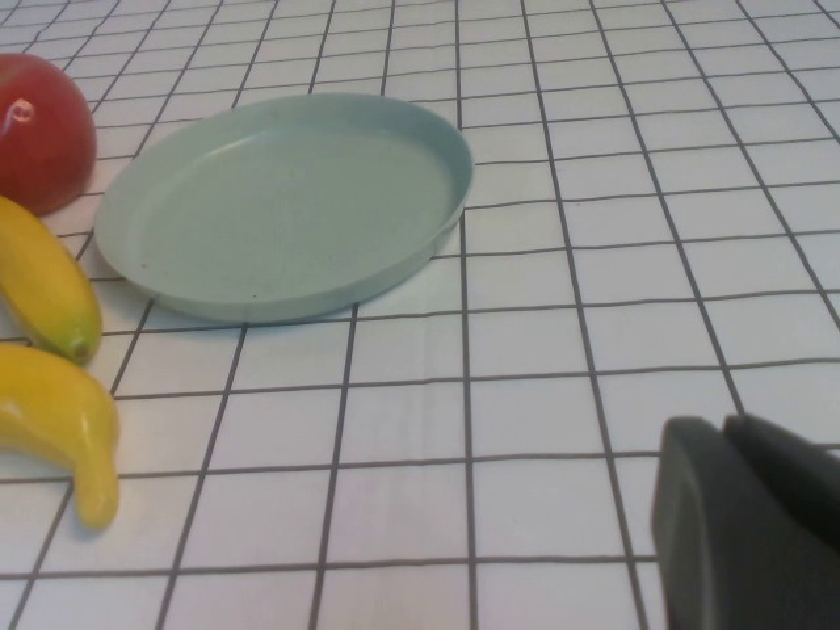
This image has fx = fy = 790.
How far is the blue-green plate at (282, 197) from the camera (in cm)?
37.1
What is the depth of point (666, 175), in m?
0.384
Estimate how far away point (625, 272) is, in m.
0.336
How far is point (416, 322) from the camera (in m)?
0.327
